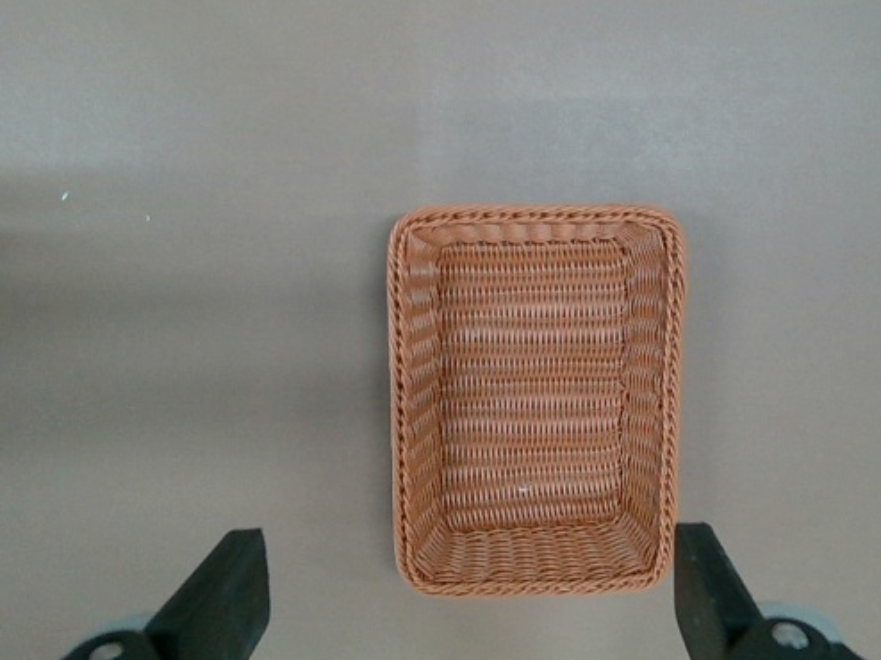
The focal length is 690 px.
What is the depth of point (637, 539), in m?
0.64
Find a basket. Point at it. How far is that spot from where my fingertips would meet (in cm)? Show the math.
Where the fingertips would meet: pixel (472, 537), depth ~ 16.4 cm
Basket: pixel (535, 314), depth ~ 62.7 cm
Ahead = object depth - fingertip depth = 62.7 - 16.4 = 46.3 cm
Right of the fingertips ~ 2.7 cm
Down from the fingertips ~ -3.4 cm
Distance = sqrt(ahead**2 + right**2 + down**2) = sqrt(46.3**2 + 2.7**2 + (-3.4)**2) = 46.5 cm
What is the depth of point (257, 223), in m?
0.61
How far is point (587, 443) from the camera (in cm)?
64.6
